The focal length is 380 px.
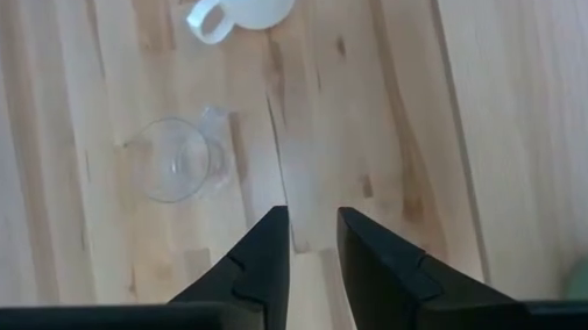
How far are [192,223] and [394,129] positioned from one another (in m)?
0.229

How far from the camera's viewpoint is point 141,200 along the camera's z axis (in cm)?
40.4

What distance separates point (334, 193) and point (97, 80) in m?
0.290

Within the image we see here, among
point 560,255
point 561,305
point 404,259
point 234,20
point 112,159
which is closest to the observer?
point 561,305

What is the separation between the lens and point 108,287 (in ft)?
1.330

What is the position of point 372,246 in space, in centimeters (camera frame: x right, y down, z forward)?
(1.7, 1.8, 8.2)

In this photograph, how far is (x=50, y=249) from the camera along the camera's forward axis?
413 mm

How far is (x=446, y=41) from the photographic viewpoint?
0.766 ft

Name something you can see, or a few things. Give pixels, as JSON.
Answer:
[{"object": "clear glass cup", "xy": [174, 159]}]

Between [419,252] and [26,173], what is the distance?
1.556ft

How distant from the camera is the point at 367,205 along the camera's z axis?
1.245 ft

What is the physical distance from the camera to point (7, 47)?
1.400 ft

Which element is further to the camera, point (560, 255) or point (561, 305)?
point (560, 255)

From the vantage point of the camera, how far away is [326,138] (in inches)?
15.19

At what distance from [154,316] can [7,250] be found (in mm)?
503

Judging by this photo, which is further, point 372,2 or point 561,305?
point 372,2

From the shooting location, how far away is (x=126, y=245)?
40.5cm

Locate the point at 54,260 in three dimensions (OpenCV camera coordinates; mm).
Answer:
(-267, 107, 413)
